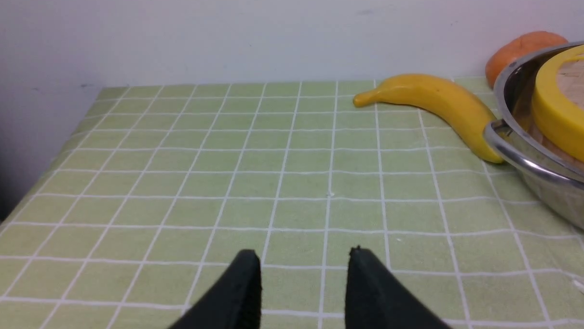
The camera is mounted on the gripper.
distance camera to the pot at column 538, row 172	0.289 metres.
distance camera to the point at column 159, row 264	0.329 metres.
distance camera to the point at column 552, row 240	0.325 metres.
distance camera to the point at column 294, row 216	0.363 metres.
